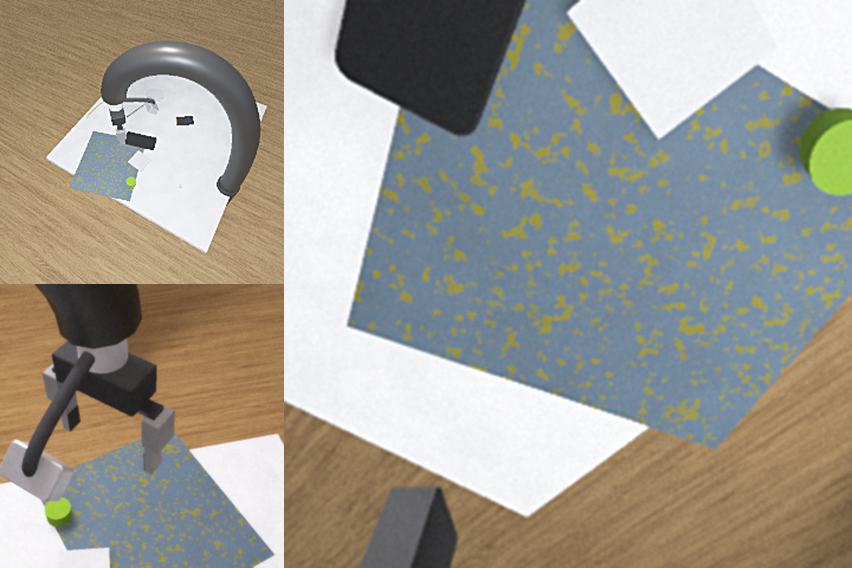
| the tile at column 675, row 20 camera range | 273 mm |
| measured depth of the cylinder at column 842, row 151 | 280 mm |
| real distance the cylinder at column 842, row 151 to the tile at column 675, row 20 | 107 mm |
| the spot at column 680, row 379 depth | 400 mm |
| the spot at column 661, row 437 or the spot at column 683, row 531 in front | the spot at column 661, row 437 |
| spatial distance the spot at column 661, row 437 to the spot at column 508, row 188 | 1128 mm |
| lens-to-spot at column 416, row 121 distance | 318 mm |
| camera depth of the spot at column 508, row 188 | 333 mm |
